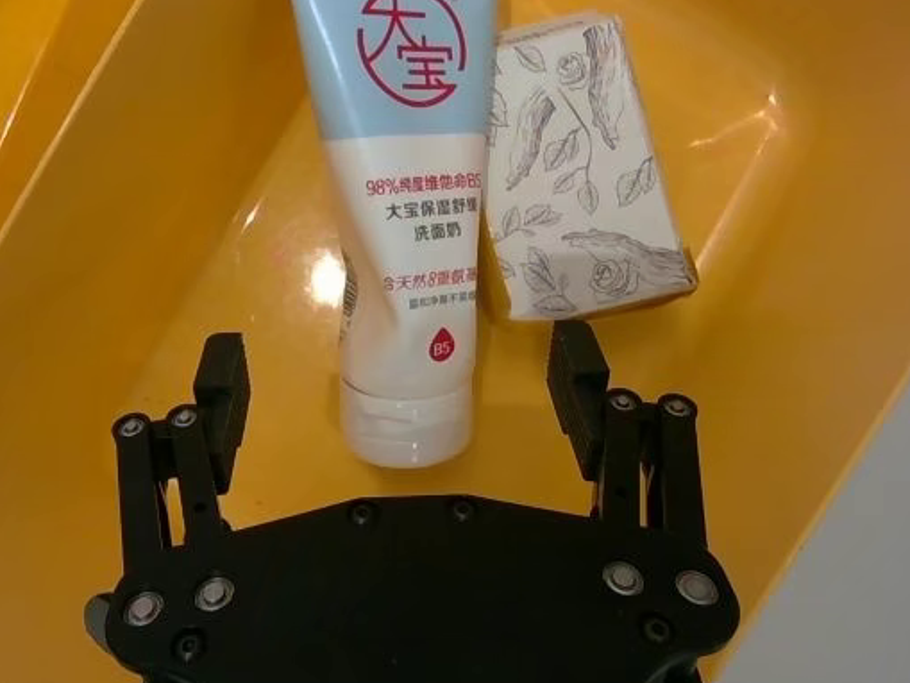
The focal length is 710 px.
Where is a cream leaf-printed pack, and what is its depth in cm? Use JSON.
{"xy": [583, 165], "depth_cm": 21.7}
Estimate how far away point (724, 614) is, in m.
0.10
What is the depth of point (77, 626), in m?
0.21
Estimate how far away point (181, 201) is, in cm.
23.5
